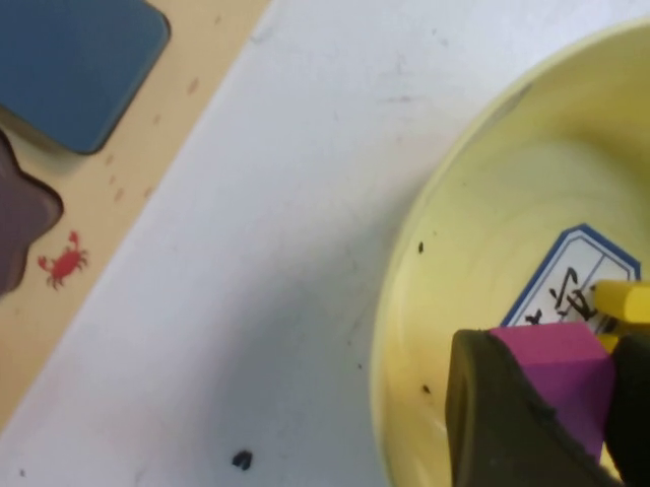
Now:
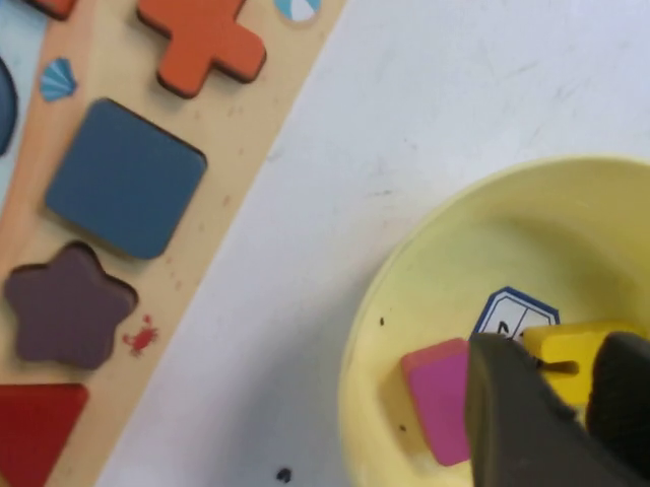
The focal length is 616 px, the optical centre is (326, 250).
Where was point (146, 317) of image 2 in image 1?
[73, 234]
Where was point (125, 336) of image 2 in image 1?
[41, 258]
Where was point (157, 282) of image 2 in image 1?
[92, 189]
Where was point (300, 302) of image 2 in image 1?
[281, 234]
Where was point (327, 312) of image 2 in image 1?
[316, 250]
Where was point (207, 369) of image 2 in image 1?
[151, 313]
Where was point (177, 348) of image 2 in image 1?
[112, 281]
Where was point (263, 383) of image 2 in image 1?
[224, 336]
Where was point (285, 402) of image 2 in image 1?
[252, 364]
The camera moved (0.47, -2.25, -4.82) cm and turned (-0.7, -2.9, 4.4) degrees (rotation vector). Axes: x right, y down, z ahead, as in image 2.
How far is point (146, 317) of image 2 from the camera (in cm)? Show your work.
Match in image 1: (73, 234)
Lens distortion: small
Without the rotation = (73, 234) rotated by (0.7, 2.9, -4.4) degrees = (108, 245)
Disparity in y = 245 - 317 = -72 px
Pixels from centre = 245 - 250 = -5 px
Depth = (focal length * move down - pixels from centre * move ahead) / disparity = (616 * (-2.25) - (-5) * (-4.82)) / (-72) = (-1386 - 24.1) / (-72) = -1410.1 / (-72) = 19.6 cm
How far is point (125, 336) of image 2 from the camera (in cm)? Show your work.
Match in image 1: (41, 258)
Lens distortion: small
Without the rotation = (41, 258) rotated by (0.7, 2.9, -4.4) degrees = (79, 271)
Disparity in y = 271 - 336 = -65 px
Pixels from centre = 271 - 250 = 21 px
Depth = (focal length * move down - pixels from centre * move ahead) / disparity = (616 * (-2.25) - 21 * (-4.82)) / (-65) = (-1386 - (-101.22)) / (-65) = -1284.78 / (-65) = 19.8 cm
